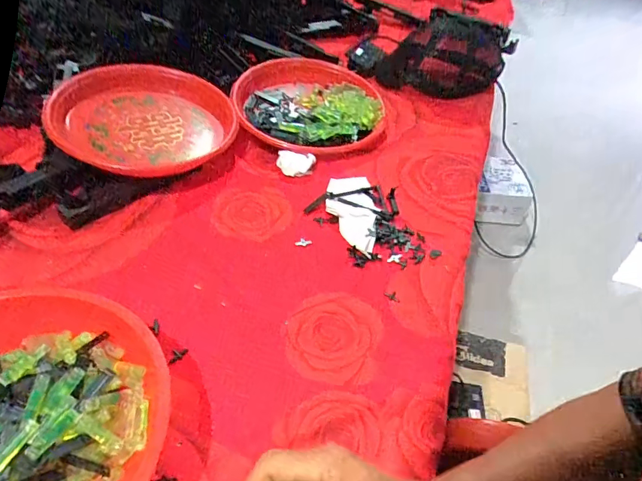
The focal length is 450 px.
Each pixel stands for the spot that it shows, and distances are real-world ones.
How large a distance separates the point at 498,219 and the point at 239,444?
1229 mm

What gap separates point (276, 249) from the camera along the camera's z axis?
552 mm

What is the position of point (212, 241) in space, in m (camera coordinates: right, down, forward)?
(-0.135, 0.002, 0.554)

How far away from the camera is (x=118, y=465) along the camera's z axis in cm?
34.0

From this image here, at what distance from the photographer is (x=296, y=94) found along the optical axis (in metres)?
0.81

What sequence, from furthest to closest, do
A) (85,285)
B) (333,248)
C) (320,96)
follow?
(320,96), (333,248), (85,285)

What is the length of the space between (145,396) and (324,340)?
0.18 meters

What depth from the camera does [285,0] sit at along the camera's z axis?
1.06 metres

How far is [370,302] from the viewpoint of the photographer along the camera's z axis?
502 millimetres

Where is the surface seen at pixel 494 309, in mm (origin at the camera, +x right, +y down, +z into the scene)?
(538, 215, 1389)

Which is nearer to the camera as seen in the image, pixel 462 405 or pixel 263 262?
pixel 263 262

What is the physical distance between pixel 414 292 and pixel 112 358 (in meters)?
0.32

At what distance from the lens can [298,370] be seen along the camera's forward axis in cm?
43.5

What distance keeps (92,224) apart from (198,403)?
29.6cm

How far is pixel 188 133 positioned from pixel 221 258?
25.1cm

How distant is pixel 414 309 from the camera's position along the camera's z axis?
1.648 ft

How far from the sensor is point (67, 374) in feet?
1.19

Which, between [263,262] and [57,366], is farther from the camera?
[263,262]

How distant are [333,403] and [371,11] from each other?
951 mm

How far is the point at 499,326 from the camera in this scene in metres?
1.42

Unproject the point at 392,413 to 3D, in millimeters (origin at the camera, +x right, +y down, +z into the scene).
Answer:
(65, 157, 408)

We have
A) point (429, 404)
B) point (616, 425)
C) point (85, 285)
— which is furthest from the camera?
point (85, 285)

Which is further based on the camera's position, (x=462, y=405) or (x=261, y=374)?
(x=462, y=405)
